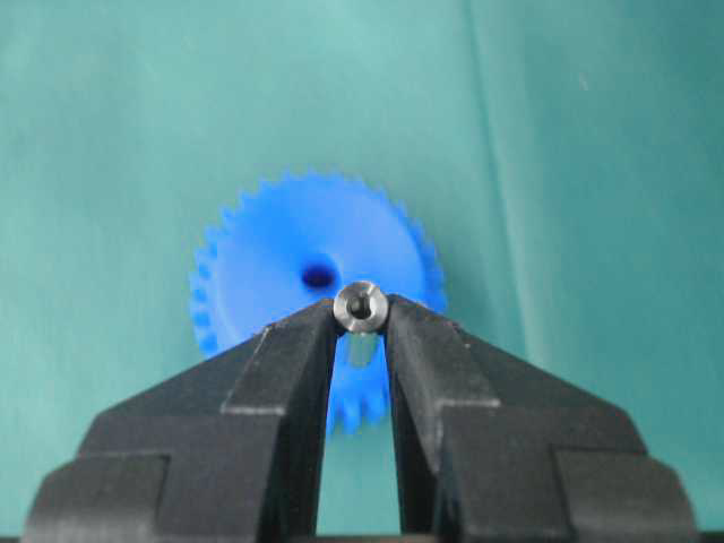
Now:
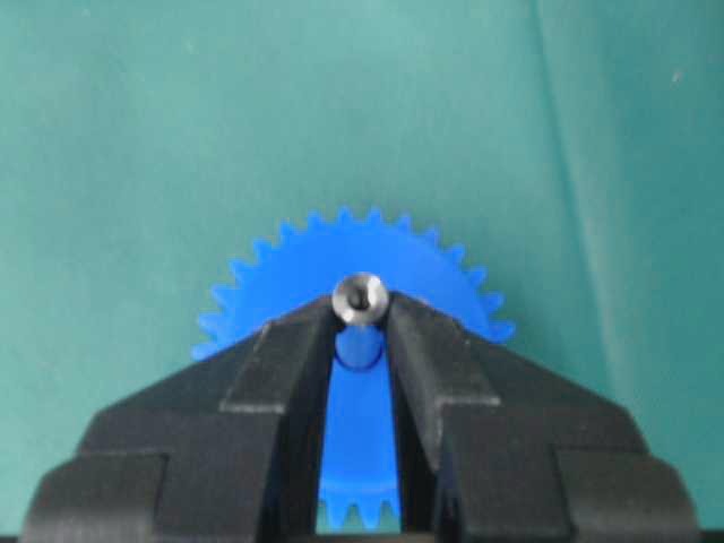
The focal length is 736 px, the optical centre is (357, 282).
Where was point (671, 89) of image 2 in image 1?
[582, 94]
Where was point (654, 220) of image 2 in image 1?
[564, 198]
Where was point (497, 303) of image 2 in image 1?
[433, 257]
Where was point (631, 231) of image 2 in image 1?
[545, 207]
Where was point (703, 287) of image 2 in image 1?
[600, 254]
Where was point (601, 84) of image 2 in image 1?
[525, 87]
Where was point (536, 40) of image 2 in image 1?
[474, 49]
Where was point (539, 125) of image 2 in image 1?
[473, 118]
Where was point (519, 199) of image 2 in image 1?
[455, 178]
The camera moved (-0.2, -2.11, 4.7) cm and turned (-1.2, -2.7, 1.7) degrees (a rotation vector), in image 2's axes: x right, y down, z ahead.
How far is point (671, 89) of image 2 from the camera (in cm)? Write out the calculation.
Match in image 1: (582, 94)
Lens distortion: small
Corrected for the turn = (582, 94) rotated by (1.2, 2.7, -1.7) degrees = (616, 67)
Shift in x = 616 - 671 = -55 px
Pixels from centre = 616 - 357 = 259 px
Depth = (focal length * move right - pixels from centre * move ahead) / shift = (736 * (-0.2) - 259 * 4.7) / (-55) = (-147.2 - 1217.3) / (-55) = -1364.5 / (-55) = 24.8 cm
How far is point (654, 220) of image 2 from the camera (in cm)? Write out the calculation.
Match in image 1: (564, 198)
Lens distortion: small
Corrected for the turn = (564, 198) rotated by (1.2, 2.7, -1.7) degrees = (600, 174)
Shift in x = 600 - 654 = -54 px
Pixels from centre = 600 - 357 = 243 px
Depth = (focal length * move right - pixels from centre * move ahead) / shift = (736 * (-0.2) - 243 * 4.7) / (-54) = (-147.2 - 1142.1) / (-54) = -1289.3 / (-54) = 23.9 cm
